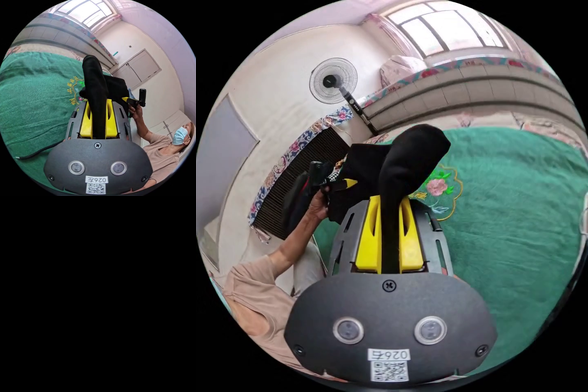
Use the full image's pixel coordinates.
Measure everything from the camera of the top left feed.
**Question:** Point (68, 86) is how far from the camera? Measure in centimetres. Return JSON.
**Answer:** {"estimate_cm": 33.1}

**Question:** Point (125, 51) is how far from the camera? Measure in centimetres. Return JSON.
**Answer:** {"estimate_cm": 241.5}

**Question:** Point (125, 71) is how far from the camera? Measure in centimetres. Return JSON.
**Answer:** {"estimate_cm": 273.7}

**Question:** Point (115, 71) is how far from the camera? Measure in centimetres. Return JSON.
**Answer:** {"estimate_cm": 299.3}

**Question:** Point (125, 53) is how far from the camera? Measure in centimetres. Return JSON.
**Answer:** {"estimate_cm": 247.2}

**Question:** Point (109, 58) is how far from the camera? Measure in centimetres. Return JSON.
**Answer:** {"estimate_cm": 214.7}

